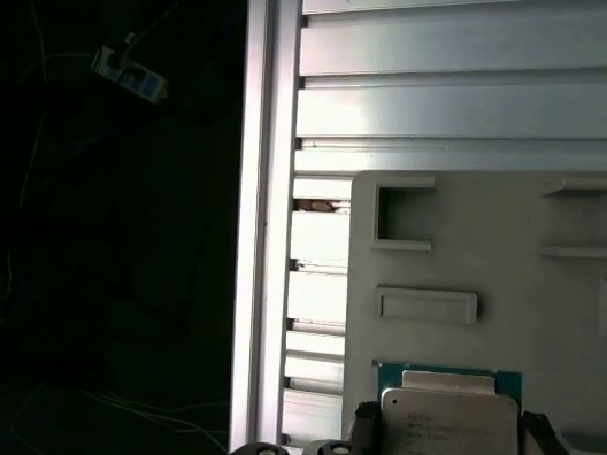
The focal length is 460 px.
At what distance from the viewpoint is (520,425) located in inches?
5.57

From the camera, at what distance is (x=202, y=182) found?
1151 mm

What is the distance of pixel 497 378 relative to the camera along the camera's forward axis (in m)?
0.15

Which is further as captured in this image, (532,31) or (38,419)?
(38,419)

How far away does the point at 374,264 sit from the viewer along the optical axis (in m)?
0.28

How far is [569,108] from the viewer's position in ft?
0.88

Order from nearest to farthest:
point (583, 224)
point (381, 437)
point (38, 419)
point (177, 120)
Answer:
point (381, 437), point (583, 224), point (177, 120), point (38, 419)

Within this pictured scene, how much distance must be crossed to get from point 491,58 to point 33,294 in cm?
134.4

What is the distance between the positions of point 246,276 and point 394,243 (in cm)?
10.5

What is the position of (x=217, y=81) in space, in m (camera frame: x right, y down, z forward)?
(-0.214, -0.365, 1.148)

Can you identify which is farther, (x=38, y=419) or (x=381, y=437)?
(x=38, y=419)

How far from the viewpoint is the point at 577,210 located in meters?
0.26

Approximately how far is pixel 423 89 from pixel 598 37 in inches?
3.76

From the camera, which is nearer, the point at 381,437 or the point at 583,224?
the point at 381,437

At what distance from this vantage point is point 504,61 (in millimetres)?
274

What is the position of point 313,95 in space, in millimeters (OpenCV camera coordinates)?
(6, -84, 299)

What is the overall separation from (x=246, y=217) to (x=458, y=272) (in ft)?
0.45

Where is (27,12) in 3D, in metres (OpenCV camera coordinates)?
(-0.771, -0.601, 1.261)

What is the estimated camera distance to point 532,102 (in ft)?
0.89

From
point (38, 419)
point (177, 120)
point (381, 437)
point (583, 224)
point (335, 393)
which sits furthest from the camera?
point (38, 419)

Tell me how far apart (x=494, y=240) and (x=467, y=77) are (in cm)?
9.8

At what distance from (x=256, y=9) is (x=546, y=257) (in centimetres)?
23.5

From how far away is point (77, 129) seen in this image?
4.022 ft
